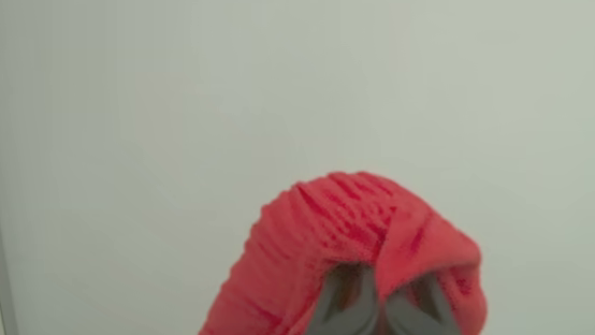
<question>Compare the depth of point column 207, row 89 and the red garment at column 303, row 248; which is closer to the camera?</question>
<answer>red garment at column 303, row 248</answer>
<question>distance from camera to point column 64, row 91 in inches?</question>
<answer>21.7</answer>
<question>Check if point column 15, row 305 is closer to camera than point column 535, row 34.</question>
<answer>no</answer>
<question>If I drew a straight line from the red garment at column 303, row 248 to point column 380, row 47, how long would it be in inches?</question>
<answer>18.2</answer>
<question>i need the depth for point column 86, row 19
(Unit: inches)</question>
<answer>21.0</answer>
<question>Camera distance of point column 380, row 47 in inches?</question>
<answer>21.1</answer>
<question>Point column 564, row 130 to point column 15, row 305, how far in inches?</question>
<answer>24.8</answer>
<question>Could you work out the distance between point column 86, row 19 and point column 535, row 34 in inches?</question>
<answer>17.7</answer>
